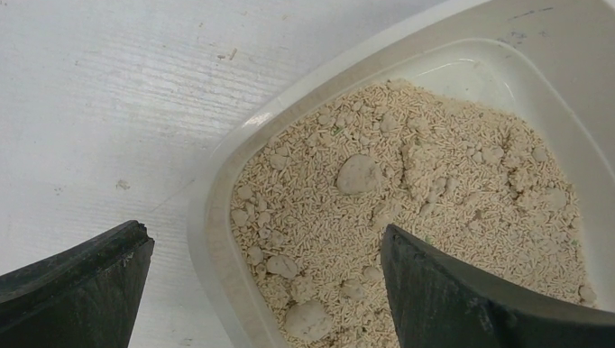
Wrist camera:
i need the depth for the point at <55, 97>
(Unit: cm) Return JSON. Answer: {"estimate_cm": 23.6}
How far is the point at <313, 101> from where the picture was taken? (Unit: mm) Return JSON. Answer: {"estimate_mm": 252}
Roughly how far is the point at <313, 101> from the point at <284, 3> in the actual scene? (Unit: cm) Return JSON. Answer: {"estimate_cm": 7.1}
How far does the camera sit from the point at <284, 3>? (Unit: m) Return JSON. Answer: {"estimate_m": 0.262}
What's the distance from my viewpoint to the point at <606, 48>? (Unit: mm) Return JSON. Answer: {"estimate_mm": 239}
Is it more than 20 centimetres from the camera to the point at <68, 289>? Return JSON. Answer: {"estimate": false}
